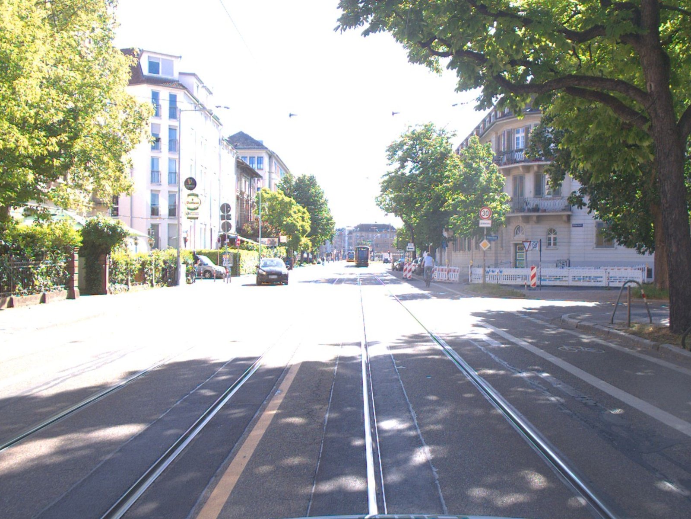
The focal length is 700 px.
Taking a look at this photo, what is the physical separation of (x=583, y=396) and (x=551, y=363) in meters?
2.44

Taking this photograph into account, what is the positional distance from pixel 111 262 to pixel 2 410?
2099 cm

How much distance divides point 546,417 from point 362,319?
1109cm

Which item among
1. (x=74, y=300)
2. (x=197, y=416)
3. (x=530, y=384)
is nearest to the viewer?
(x=197, y=416)

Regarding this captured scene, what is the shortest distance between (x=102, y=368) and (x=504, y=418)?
19.0 feet

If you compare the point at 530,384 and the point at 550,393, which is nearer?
the point at 550,393

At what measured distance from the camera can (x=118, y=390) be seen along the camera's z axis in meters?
8.21

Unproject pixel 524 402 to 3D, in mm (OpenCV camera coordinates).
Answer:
(1952, 1482, 7503)

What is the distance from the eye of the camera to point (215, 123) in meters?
75.0

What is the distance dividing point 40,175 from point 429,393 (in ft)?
50.8

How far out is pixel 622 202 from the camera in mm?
27375

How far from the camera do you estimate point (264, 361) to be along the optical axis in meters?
10.5

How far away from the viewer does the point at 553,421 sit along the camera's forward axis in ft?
22.1

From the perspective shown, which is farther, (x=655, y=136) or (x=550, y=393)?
(x=655, y=136)

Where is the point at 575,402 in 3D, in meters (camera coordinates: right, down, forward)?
(2.53, 1.49, 7.58)

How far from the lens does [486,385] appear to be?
8.61 meters

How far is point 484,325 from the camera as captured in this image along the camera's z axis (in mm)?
16404

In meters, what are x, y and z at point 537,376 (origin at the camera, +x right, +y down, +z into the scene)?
(2.56, 1.48, 9.19)

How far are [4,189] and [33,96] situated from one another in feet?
12.1

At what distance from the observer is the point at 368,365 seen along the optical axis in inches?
400

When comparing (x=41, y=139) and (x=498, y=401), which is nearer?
(x=498, y=401)

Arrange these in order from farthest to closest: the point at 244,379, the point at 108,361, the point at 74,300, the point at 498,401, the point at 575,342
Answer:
1. the point at 74,300
2. the point at 575,342
3. the point at 108,361
4. the point at 244,379
5. the point at 498,401

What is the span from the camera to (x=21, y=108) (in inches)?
685
